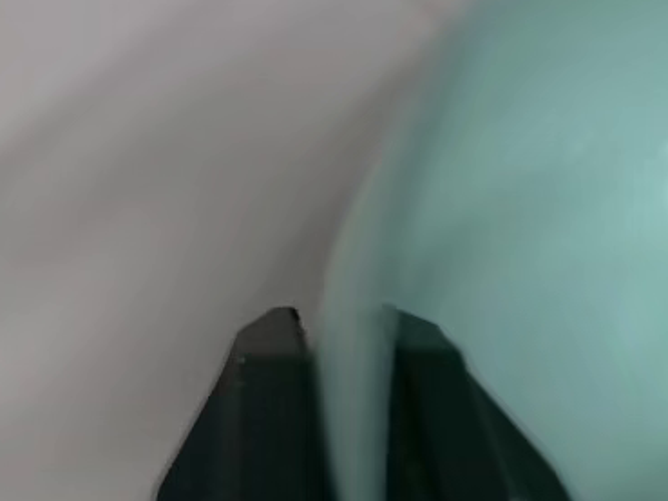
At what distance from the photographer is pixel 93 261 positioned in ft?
0.444

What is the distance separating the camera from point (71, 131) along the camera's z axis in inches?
5.69

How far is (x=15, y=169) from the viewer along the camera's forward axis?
138 mm

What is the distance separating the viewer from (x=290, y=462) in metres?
0.062

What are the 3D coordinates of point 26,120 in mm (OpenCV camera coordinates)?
(-64, -27, 143)

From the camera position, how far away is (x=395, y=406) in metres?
0.070

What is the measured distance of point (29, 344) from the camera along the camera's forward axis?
12.6 centimetres

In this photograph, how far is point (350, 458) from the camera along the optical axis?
0.069 metres

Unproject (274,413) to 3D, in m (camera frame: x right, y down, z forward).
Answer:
(-0.006, 0.015, 0.065)

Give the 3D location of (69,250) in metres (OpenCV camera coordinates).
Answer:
(-0.052, 0.000, 0.135)

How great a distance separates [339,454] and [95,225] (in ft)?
0.288

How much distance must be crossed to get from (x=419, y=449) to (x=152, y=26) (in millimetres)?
126

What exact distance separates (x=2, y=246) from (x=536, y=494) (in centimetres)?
10.8

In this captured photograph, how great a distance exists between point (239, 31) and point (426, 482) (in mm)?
127

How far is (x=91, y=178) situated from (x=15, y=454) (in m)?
0.056

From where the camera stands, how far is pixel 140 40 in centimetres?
15.7

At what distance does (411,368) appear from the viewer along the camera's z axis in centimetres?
7.3
